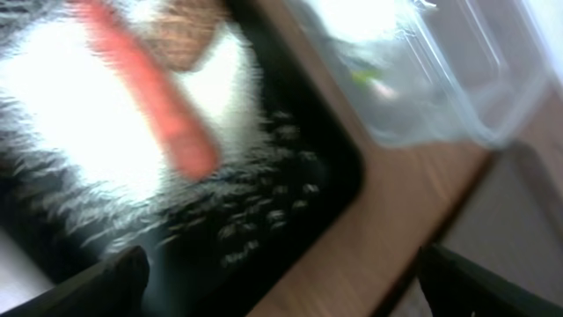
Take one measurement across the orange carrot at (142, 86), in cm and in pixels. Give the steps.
Actual size ≈ 2.4 cm
Opposite edges: (131, 95), (164, 72)
Apparent size = √((164 − 131)² + (95 − 72)²) = 40 px
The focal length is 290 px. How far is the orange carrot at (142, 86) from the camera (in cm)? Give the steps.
Distance = focal length × actual size / apparent size = 290 × 2.4 / 40 = 17.4 cm
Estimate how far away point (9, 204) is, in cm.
15.1
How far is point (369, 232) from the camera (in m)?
0.25
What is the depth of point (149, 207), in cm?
17.9
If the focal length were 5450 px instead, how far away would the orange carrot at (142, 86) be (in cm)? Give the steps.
Distance = focal length × actual size / apparent size = 5450 × 2.4 / 40 = 327.0 cm
